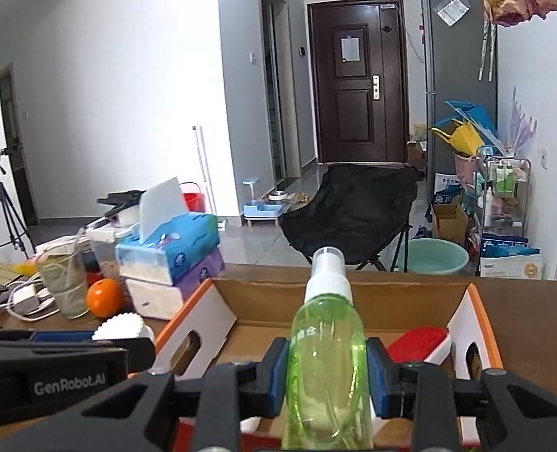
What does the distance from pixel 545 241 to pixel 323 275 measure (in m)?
1.716

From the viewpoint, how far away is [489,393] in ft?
0.230

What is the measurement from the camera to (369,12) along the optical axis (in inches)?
157.92

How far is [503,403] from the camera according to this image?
64 mm

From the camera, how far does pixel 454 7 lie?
229.1 cm

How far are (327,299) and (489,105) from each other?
9.771 ft

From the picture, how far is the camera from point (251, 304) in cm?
48.5

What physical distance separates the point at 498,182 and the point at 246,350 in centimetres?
166.0

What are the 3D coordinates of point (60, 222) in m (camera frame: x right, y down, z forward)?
(-2.507, -0.092, 3.845)

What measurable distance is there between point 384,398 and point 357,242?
59.97 inches

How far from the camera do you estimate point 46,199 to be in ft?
12.602

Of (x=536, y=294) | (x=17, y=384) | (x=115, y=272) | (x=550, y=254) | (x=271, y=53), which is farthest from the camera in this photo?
(x=271, y=53)

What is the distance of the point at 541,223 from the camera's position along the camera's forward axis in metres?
1.475

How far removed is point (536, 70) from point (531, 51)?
146 millimetres

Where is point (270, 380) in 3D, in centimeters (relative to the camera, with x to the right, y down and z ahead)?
(-0.3, 4.2, 9.7)

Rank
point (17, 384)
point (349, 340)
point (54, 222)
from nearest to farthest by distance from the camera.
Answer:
point (17, 384), point (349, 340), point (54, 222)

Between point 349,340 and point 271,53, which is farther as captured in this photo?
point 271,53

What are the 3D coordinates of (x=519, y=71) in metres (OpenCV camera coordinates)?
(1.378, -0.963, 1.779)

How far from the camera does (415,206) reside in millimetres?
2955

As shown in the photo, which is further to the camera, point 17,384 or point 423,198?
point 423,198

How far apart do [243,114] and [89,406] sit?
123.03 inches

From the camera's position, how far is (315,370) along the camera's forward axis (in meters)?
0.114

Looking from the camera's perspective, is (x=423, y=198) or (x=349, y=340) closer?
(x=349, y=340)
